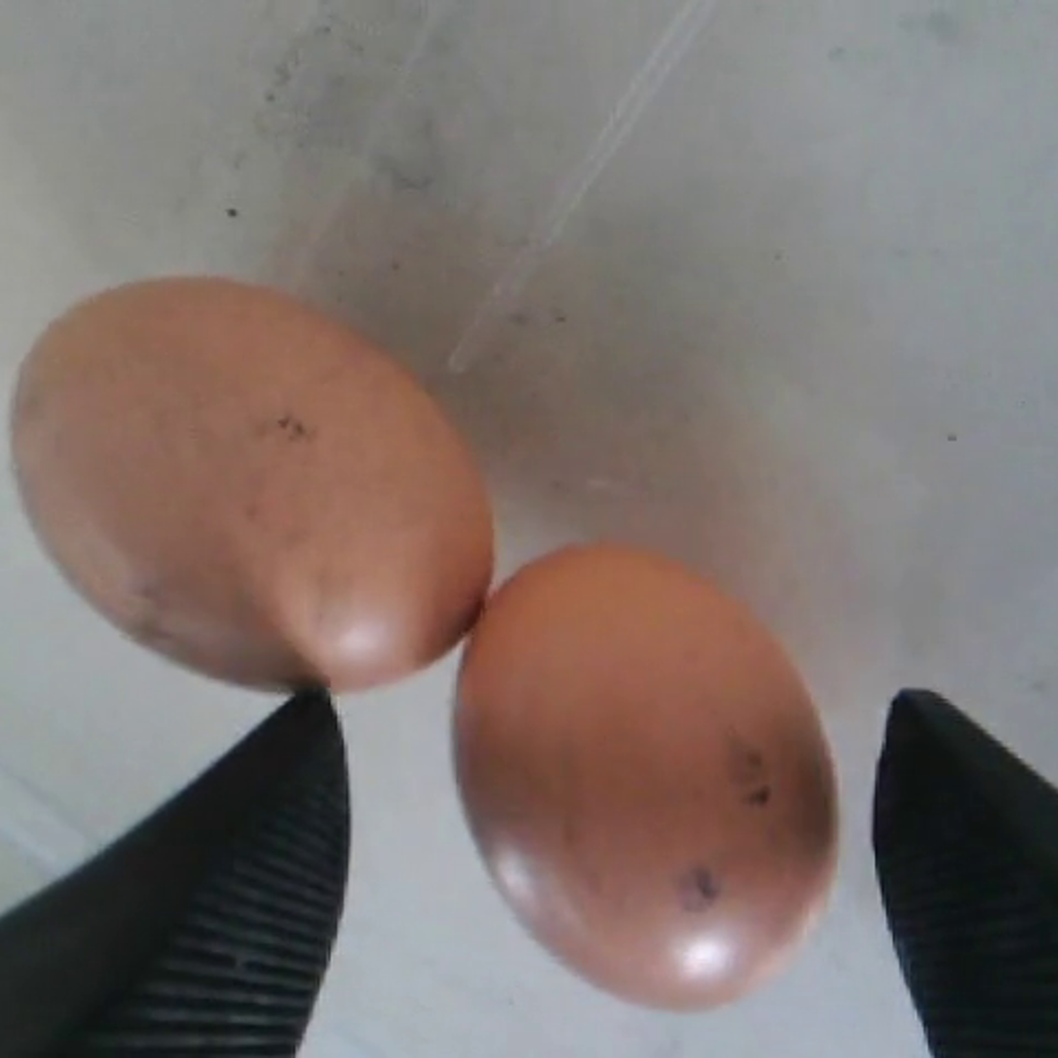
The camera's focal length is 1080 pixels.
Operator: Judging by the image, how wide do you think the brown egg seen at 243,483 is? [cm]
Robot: The brown egg seen at 243,483: about 4.0 centimeters.
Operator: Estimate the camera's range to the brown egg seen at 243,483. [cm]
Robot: The camera is 11.1 centimeters from the brown egg seen at 243,483.
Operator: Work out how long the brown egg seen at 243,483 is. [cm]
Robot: 5.7 centimeters or so.
